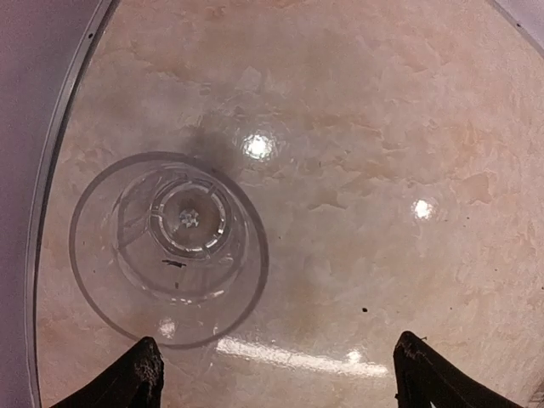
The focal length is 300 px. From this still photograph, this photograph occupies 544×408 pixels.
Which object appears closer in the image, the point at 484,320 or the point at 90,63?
the point at 90,63

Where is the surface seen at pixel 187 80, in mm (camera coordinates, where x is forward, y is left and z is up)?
(183, 57, 83)

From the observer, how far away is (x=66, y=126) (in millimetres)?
177

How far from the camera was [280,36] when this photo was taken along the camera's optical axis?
186 mm

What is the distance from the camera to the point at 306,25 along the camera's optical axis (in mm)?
187

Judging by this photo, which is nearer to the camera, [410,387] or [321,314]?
[410,387]

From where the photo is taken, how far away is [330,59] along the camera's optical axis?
193 millimetres

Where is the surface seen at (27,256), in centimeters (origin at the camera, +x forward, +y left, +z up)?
(19.8, 21.4, -4.5)

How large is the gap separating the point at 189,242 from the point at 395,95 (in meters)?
0.18

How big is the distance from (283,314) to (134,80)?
20.0 cm

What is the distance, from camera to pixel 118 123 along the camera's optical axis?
7.15 inches

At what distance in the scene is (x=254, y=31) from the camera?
183 millimetres

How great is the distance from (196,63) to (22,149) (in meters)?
0.16

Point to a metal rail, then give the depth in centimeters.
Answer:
(53,140), 19.1 centimeters

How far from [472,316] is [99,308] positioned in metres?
0.35

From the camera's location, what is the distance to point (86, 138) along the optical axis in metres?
0.18

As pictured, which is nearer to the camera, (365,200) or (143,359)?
(143,359)

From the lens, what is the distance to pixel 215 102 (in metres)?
0.19

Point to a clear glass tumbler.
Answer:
(170,246)
